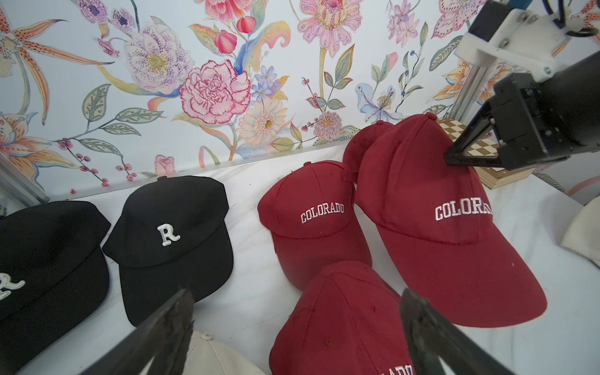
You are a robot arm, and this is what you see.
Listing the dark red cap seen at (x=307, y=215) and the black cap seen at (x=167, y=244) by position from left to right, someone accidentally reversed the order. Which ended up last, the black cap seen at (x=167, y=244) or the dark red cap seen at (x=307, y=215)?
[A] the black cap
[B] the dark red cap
A
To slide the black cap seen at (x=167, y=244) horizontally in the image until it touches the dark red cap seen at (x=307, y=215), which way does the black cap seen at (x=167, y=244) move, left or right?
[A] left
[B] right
B
